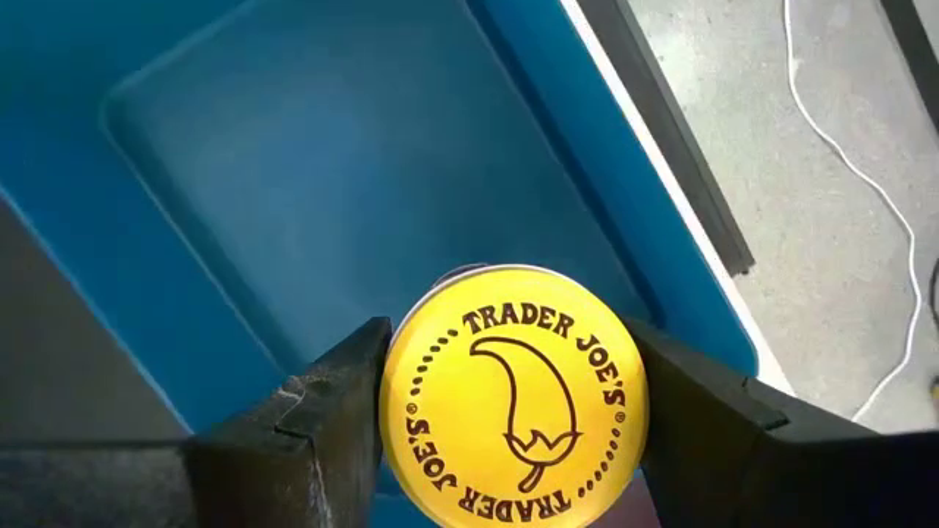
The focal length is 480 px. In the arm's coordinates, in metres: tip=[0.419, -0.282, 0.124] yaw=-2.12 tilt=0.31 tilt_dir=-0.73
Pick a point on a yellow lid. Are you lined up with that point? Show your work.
Yellow lid: pixel (511, 396)
Spot straight below the gripper: (514, 344)
Error right in the picture: about -0.005 m
Error up in the picture: about -0.002 m
Picture right, in the arm's axes = (cos(yaw), sin(yaw)) = (cos(-2.12), sin(-2.12)) = (-0.522, -0.853)
Picture up, in the arm's axes = (-sin(yaw), cos(yaw)) = (0.853, -0.522)
Move = error right * picture right + error up * picture up = -0.005 * (-0.522, -0.853) + (-0.002) * (0.853, -0.522) = (0.001, 0.005) m
New position = tip + move = (0.419, -0.282) + (0.001, 0.005) = (0.420, -0.277) m
Distance to move = sqrt(0.001^2 + 0.005^2) = 0.005 m
Lined up (within 0.02 m)? 0.005 < 0.02, so yes
